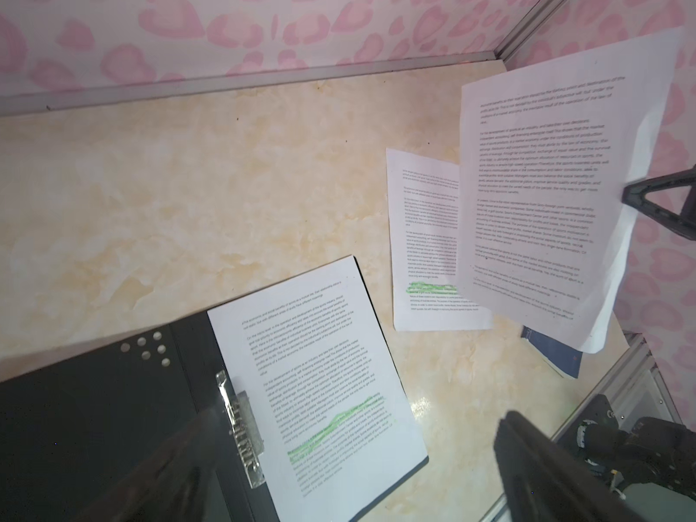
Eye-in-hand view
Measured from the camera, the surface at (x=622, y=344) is 646 mm away.
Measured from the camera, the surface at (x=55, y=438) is 293 mm away.
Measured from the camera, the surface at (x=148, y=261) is 355 mm away.
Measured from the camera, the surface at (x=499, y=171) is 352 mm away.
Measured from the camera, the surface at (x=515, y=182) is 342 mm away.
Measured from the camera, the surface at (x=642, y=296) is 657 mm away.
